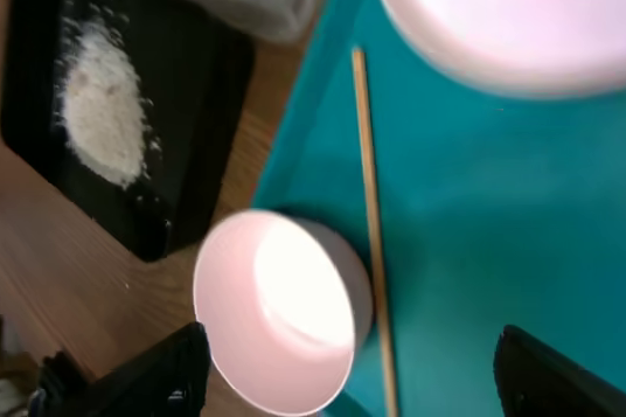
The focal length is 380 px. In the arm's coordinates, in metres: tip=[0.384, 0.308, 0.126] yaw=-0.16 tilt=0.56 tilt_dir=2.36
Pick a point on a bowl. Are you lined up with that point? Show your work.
Bowl: at (285, 312)
Where the gripper would land: (458, 244)
Error right in the picture ~ -0.119 m
Error up in the picture ~ -0.064 m
Picture right, in the arm's axes = (cos(yaw), sin(yaw)) = (cos(-0.16), sin(-0.16)) = (0.987, -0.159)
Picture up, in the arm's axes = (-sin(yaw), cos(yaw)) = (0.159, 0.987)
Move = error right * picture right + error up * picture up = -0.119 * (0.987, -0.159) + (-0.064) * (0.159, 0.987) = (-0.128, -0.044) m
Target = tip + move = (0.384, 0.308) + (-0.128, -0.044) = (0.256, 0.264) m
Distance to move = sqrt((-0.128)**2 + (-0.044)**2) = 0.135 m
Lined up (within 0.02 m)? 0.135 >= 0.02, so no
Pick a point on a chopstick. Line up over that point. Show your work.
Chopstick: at (369, 207)
Where the gripper would land: (458, 244)
Error right in the picture ~ -0.054 m
Error up in the picture ~ 0.018 m
Picture right, in the arm's axes = (cos(yaw), sin(yaw)) = (cos(-0.16), sin(-0.16)) = (0.987, -0.159)
Picture up, in the arm's axes = (-sin(yaw), cos(yaw)) = (0.159, 0.987)
Move = error right * picture right + error up * picture up = -0.054 * (0.987, -0.159) + 0.018 * (0.159, 0.987) = (-0.050, 0.026) m
Target = tip + move = (0.384, 0.308) + (-0.050, 0.026) = (0.334, 0.334) m
Distance to move = sqrt((-0.050)**2 + 0.026**2) = 0.056 m
Lined up before the move (within 0.02 m)? 0.056 >= 0.02, so no
